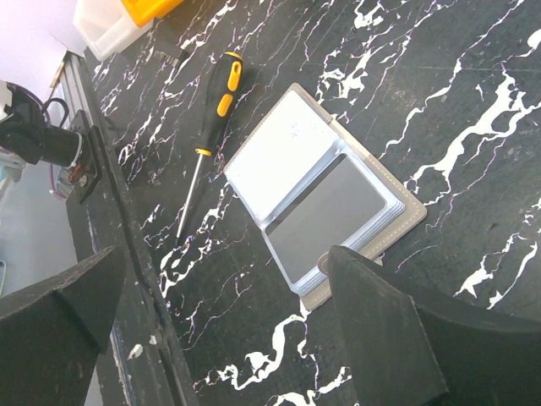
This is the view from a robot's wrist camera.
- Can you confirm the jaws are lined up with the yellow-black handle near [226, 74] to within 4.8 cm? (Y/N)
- N
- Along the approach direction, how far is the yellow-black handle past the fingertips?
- approx. 24.3 cm
